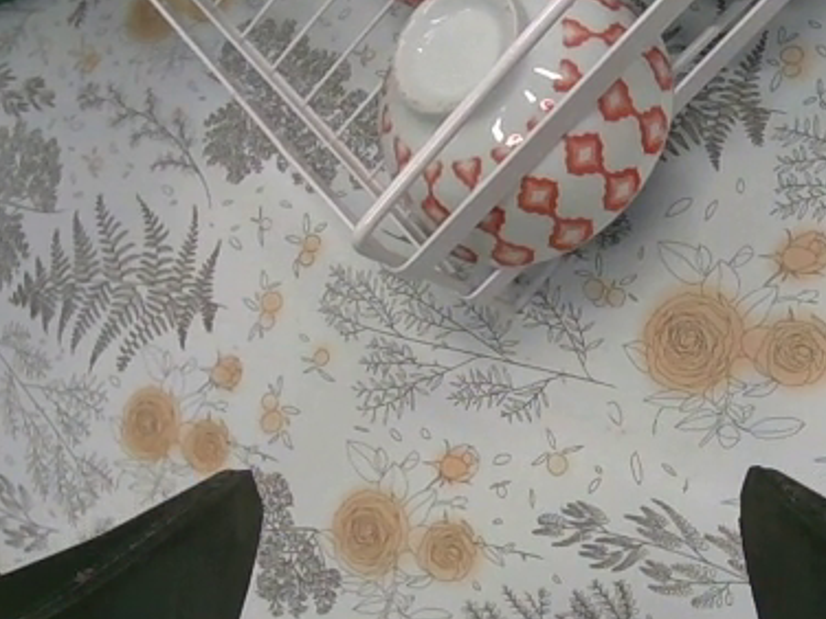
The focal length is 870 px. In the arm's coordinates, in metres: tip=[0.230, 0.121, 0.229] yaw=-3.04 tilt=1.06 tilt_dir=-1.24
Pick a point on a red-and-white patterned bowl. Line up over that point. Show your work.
Red-and-white patterned bowl: at (585, 181)
Going straight down, the gripper lands at: (710, 496)
Offset right in the image ≈ -0.024 m
Offset up in the image ≈ 0.105 m
Image right, in the arm's axes = (cos(yaw), sin(yaw)) = (cos(-3.04), sin(-3.04)) = (-0.995, -0.101)
Image up, in the arm's axes = (-sin(yaw), cos(yaw)) = (0.101, -0.995)
Move = offset right × image right + offset up × image up = -0.024 × (-0.995, -0.101) + 0.105 × (0.101, -0.995) = (0.034, -0.102) m
Target = tip + move = (0.230, 0.121) + (0.034, -0.102) = (0.264, 0.019) m
Distance to move = √(0.034² + (-0.102)²) = 0.108 m
Lined up before moving (within 0.02 m)? 0.108 ≥ 0.02, so no
